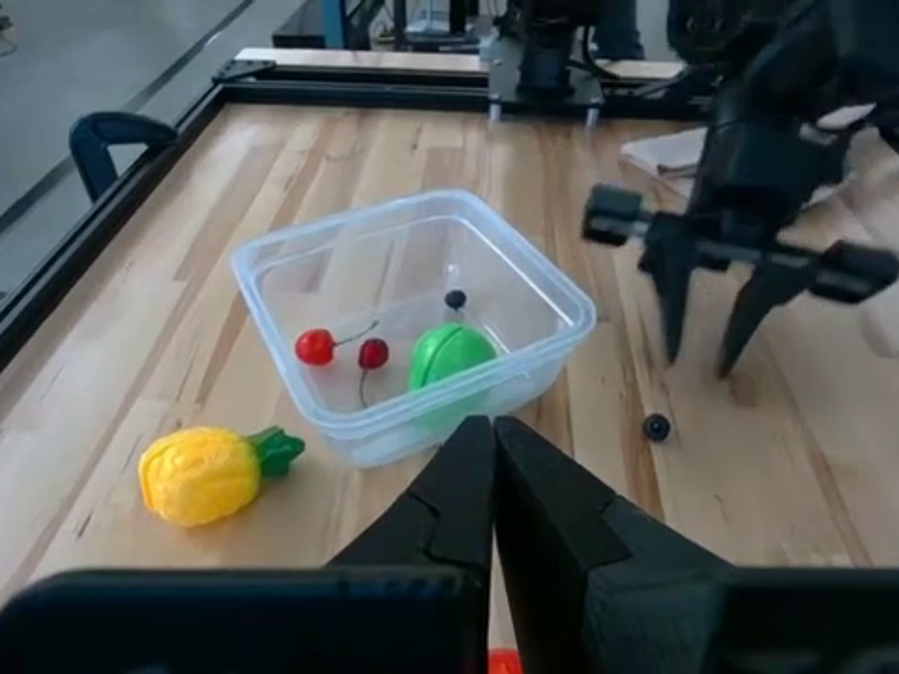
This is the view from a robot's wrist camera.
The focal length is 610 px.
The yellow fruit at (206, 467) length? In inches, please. 2.5 inches
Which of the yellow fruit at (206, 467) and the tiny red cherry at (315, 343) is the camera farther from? The tiny red cherry
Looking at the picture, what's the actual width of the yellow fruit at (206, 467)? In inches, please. 1.7 inches
